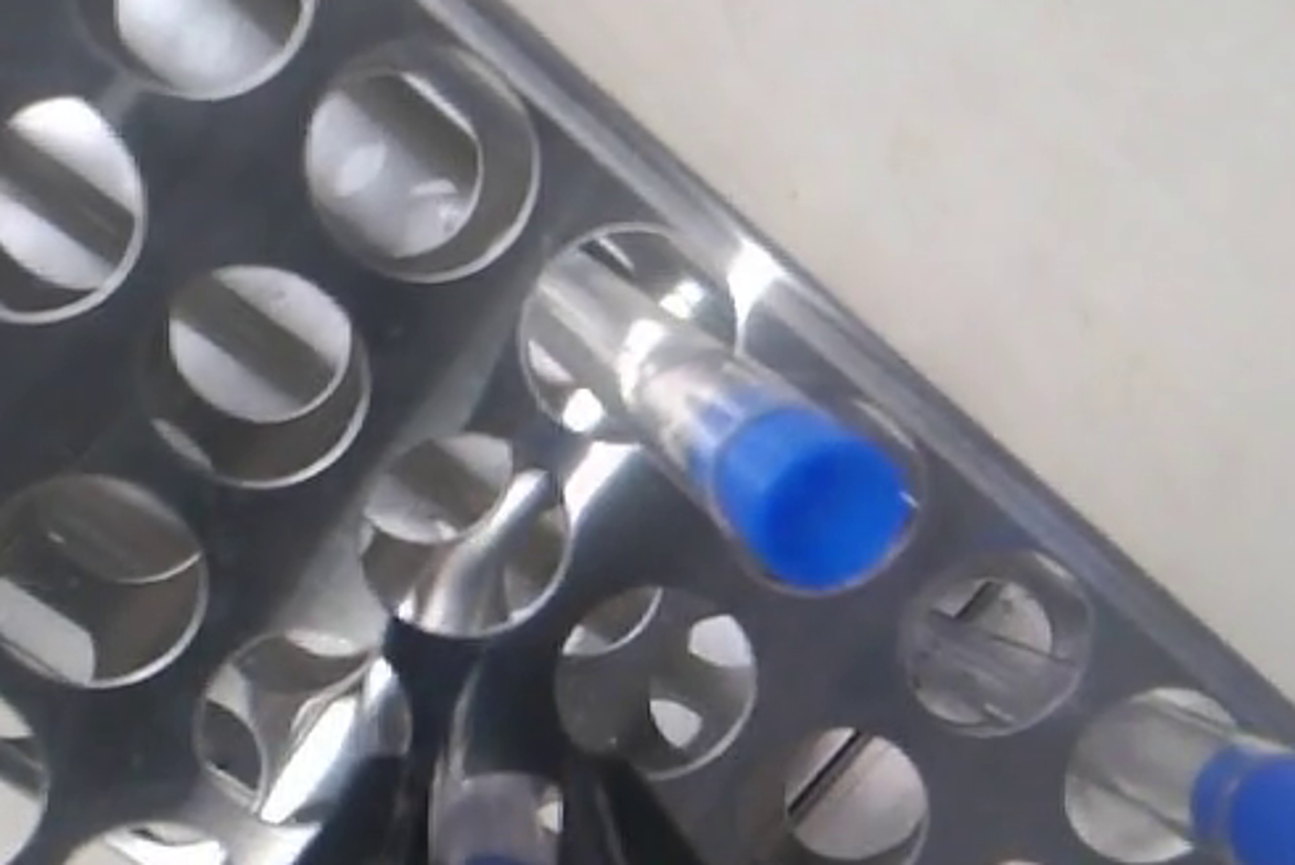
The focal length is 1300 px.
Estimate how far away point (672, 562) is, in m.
0.14
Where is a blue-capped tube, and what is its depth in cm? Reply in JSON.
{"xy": [1243, 797], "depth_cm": 11.6}
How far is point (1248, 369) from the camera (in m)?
0.24
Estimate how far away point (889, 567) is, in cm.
13.7
